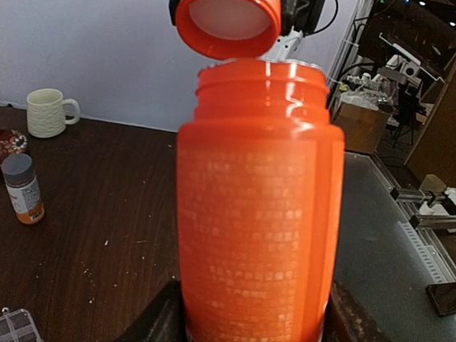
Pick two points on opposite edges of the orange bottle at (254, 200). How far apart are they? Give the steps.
True size: about 4.5 cm
Opposite edges: (178, 200), (340, 200)
Size in the image = 340 - 178 = 162 px
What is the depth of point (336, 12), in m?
0.637
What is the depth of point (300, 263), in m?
0.066
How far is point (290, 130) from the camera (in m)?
0.064
